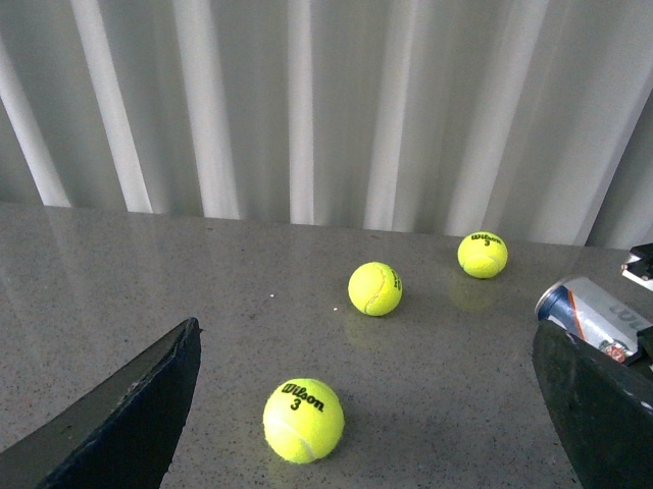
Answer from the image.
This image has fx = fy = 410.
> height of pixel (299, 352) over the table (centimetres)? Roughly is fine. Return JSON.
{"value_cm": 0}
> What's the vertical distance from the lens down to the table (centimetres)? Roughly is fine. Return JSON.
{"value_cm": 34}
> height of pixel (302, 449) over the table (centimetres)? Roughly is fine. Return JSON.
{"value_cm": 3}
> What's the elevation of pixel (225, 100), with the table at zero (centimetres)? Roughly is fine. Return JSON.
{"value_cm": 21}
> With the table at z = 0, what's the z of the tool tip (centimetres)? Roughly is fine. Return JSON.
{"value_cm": 27}
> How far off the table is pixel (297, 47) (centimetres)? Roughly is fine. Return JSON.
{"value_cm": 29}
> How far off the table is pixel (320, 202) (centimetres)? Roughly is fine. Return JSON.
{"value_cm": 5}
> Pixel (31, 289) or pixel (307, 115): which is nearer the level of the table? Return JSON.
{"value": "pixel (31, 289)"}
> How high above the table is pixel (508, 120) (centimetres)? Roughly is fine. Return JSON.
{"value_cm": 21}
